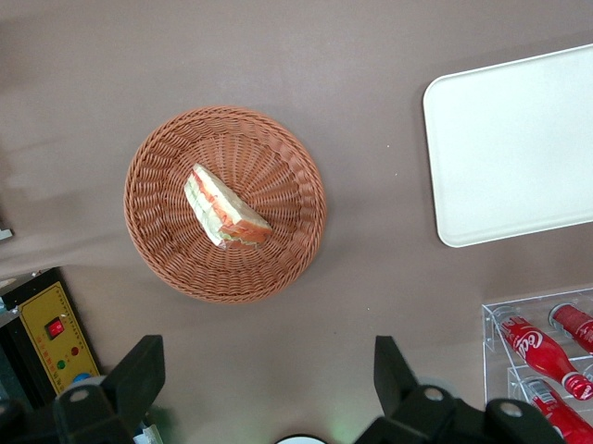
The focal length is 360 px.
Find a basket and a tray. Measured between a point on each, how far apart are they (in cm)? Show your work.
Basket: at (153, 230), depth: about 55.1 cm
Tray: at (513, 149), depth: about 54.8 cm
Difference across the image: about 56.7 cm
Depth difference = 55.1 - 54.8 = 0.3 cm
Straight-line distance = sqrt(difference across the image^2 + depth difference^2) = sqrt(56.7^2 + 0.3^2) = 56.7 cm
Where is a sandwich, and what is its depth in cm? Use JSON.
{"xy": [225, 209], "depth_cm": 46.3}
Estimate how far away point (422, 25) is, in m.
0.508
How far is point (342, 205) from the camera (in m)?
0.574
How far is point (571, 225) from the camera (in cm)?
57.9
